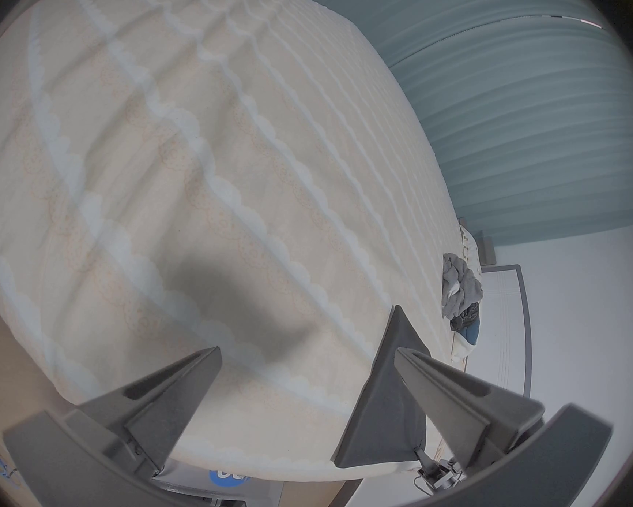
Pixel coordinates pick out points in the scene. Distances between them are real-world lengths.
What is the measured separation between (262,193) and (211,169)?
4.3cm

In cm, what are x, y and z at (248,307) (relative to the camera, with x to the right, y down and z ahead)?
(-4.6, 3.7, 12.2)

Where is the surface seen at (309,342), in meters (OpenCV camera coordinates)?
(-0.005, 0.077, 0.155)

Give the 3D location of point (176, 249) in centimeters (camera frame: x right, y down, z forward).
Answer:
(-8.2, -0.3, 9.5)

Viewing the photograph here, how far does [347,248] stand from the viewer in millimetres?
209

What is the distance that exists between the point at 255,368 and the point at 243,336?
0.026 metres

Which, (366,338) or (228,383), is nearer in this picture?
(228,383)

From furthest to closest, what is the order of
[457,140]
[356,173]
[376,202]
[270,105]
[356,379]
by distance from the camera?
1. [457,140]
2. [376,202]
3. [356,173]
4. [356,379]
5. [270,105]

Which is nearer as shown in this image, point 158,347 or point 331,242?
point 158,347

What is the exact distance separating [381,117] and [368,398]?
0.535 metres

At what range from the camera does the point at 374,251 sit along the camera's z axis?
24.7cm

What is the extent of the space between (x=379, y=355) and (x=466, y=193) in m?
1.655

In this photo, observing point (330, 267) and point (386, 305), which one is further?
point (386, 305)

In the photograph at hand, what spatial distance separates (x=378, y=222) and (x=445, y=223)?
2.174 feet

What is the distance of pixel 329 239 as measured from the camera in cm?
19.0

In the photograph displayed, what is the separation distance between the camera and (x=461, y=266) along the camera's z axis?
574mm

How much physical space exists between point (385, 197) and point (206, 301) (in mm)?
291

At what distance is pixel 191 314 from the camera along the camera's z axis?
3.76 inches

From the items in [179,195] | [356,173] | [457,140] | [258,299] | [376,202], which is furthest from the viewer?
[457,140]

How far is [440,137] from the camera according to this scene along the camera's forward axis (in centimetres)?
109.7

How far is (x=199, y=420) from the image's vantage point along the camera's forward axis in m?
0.082

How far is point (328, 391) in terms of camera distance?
0.530 feet

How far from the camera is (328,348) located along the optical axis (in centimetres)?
16.9
